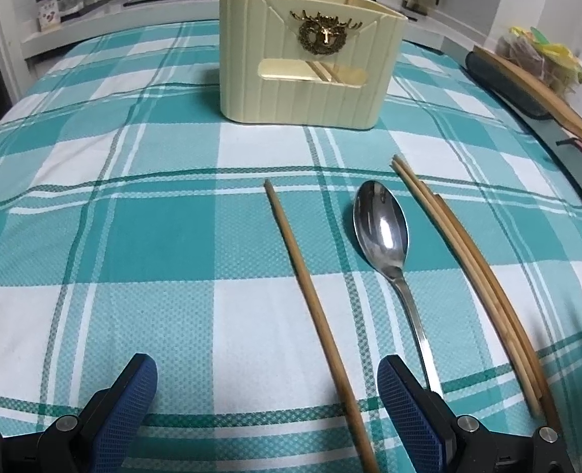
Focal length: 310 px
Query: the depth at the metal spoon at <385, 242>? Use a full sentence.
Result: The estimated depth of the metal spoon at <385, 242> from the camera is 19.0 centimetres.
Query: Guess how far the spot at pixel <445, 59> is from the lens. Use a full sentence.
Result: Seen from the camera, the spot at pixel <445, 59> lies at a depth of 61.6 centimetres.
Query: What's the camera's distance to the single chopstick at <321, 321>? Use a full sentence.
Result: The single chopstick at <321, 321> has a depth from the camera of 16.5 centimetres.
